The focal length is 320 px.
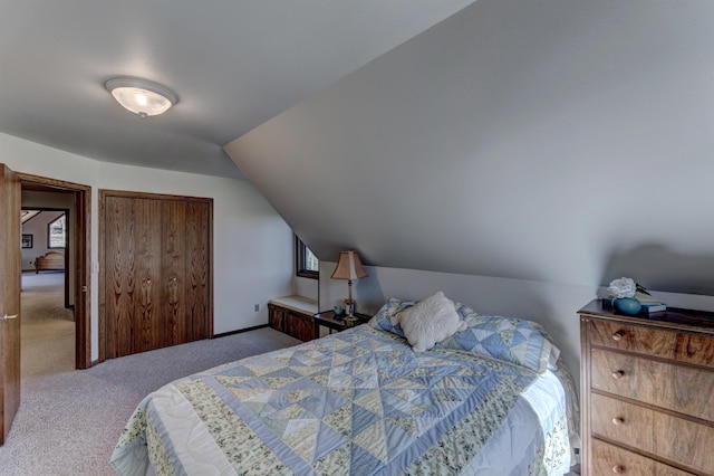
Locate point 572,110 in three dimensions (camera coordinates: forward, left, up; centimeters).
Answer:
(139, -95, 56)

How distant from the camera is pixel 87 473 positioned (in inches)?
76.7

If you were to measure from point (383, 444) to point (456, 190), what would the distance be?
5.00 ft

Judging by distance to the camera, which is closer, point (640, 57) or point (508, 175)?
point (640, 57)

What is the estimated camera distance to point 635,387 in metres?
1.55

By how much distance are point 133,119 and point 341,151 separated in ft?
5.20

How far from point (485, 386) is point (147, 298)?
4004 millimetres

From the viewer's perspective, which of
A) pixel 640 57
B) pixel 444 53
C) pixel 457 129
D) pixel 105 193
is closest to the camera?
pixel 640 57

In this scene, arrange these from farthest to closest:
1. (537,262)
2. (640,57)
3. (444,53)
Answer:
(537,262) → (444,53) → (640,57)

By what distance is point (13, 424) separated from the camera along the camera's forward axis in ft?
8.00

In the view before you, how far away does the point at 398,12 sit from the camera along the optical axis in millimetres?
1249

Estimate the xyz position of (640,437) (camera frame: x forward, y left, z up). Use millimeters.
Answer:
(1533, -1375, -964)

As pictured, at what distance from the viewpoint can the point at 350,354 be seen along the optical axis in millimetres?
2137

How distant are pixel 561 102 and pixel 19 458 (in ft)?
12.4

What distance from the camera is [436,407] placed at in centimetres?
147

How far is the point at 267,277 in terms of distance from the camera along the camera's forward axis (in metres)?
4.99

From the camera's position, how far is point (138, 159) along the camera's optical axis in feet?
11.5

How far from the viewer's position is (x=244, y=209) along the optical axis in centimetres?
476

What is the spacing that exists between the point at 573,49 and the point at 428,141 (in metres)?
0.80

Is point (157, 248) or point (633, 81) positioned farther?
point (157, 248)

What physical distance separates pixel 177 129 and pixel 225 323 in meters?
2.93

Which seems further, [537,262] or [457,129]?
[537,262]

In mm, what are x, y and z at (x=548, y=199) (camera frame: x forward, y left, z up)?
(1810, -1093, 220)
